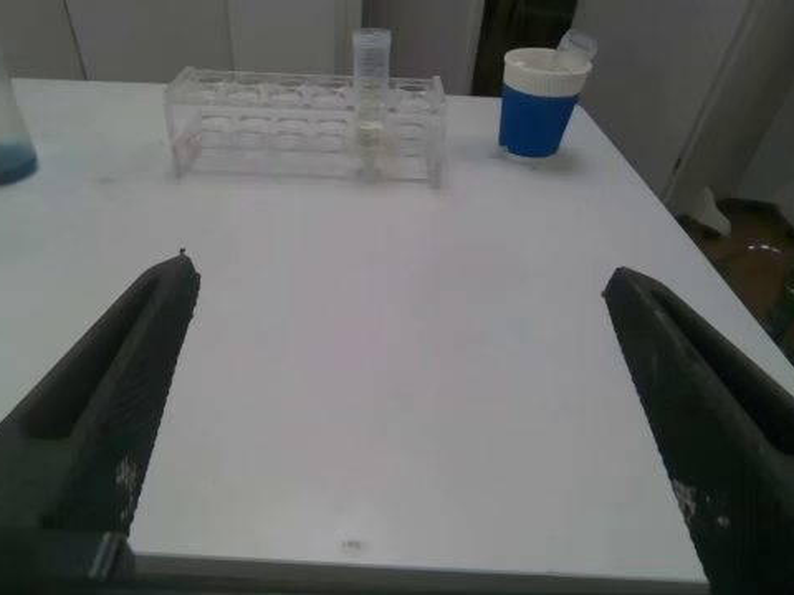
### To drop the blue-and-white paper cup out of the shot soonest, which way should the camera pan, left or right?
left

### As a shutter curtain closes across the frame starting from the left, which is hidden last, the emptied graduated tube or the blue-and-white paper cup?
the blue-and-white paper cup

